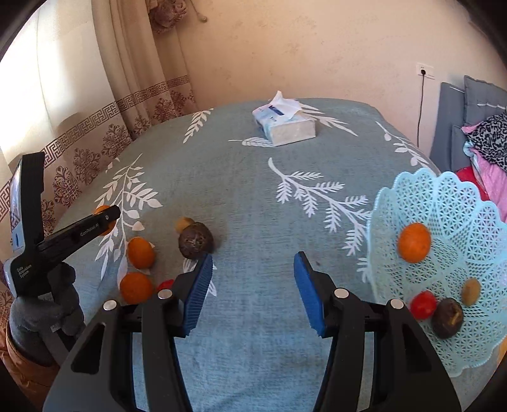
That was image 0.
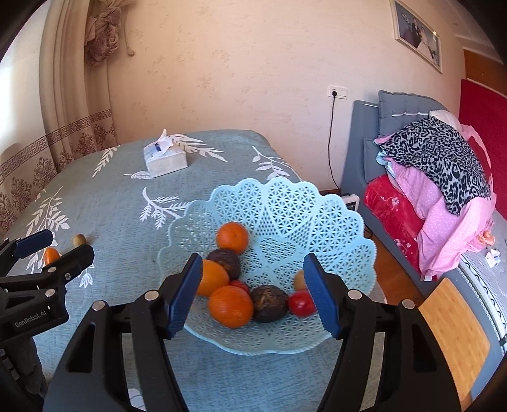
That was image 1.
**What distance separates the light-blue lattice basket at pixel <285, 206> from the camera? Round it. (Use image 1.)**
About 26 centimetres.

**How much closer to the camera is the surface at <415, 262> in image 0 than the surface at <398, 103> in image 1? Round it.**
85 centimetres.

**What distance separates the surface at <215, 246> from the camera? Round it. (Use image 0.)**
About 22 centimetres.

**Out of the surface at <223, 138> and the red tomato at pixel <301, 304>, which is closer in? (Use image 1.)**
The red tomato at pixel <301, 304>.

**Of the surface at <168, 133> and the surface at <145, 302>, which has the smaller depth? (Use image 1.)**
The surface at <145, 302>.

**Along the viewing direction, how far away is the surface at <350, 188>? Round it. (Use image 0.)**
About 24 centimetres.

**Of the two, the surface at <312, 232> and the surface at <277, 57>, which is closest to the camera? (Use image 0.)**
The surface at <312, 232>.

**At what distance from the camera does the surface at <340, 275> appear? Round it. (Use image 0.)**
About 16 centimetres.

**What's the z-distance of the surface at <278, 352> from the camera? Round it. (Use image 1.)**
About 11 centimetres.

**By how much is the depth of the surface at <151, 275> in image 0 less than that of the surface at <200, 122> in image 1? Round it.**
90 centimetres.

